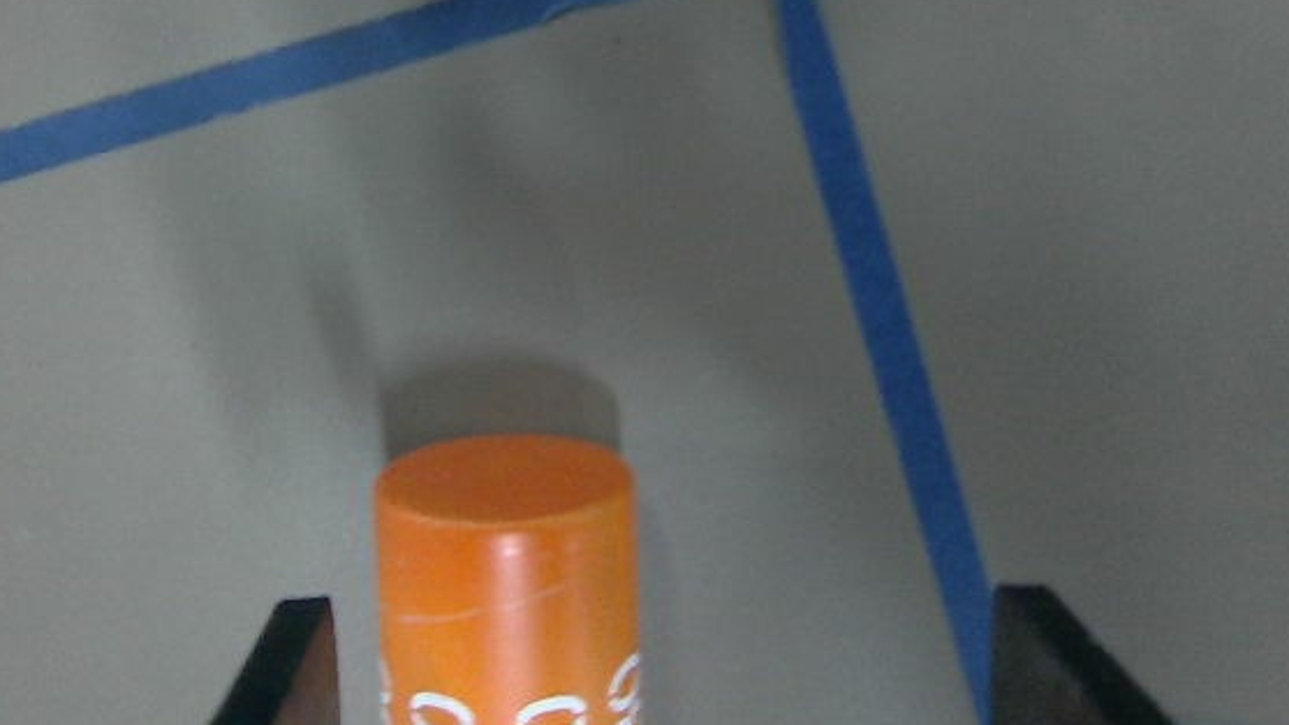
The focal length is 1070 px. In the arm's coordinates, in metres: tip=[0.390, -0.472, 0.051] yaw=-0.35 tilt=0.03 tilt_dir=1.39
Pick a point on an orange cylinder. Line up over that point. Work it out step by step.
Orange cylinder: at (505, 529)
Spot straight below the gripper: (645, 557)
Offset right in the picture ≈ -0.023 m
Offset up in the picture ≈ 0.010 m
Picture right, in the arm's axes = (cos(yaw), sin(yaw)) = (cos(-0.35), sin(-0.35)) = (0.939, -0.343)
Picture up, in the arm's axes = (-sin(yaw), cos(yaw)) = (0.343, 0.939)
Move = offset right · picture right + offset up · picture up = -0.023 · (0.939, -0.343) + 0.010 · (0.343, 0.939) = (-0.018, 0.017) m
New position = tip + move = (0.390, -0.472) + (-0.018, 0.017) = (0.372, -0.455) m
Length of the move = √((-0.018)² + 0.017²) = 0.025 m
Lined up before moving (within 0.02 m)? 0.025 ≥ 0.02, so no
